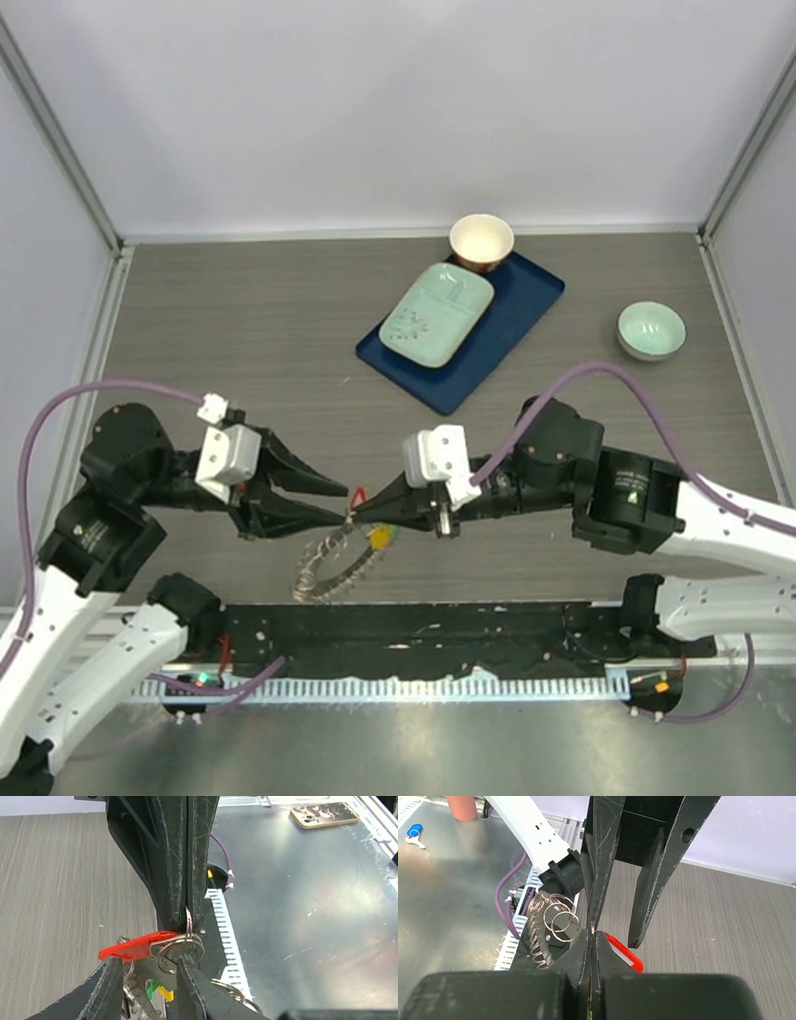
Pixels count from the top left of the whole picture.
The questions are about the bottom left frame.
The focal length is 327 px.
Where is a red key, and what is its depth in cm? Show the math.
Location: (134, 947)
Endpoints: (137, 938), (142, 958)
Span in the image = sqrt((142 - 137)^2 + (958 - 938)^2) = 21 px
Actual span ≈ 1.0 cm
Distance = focal length * actual span / span in the image = 327 * 1.0 / 21 = 15.6 cm
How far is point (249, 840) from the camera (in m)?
0.711
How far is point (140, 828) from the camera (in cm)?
16.3
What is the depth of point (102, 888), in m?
0.617
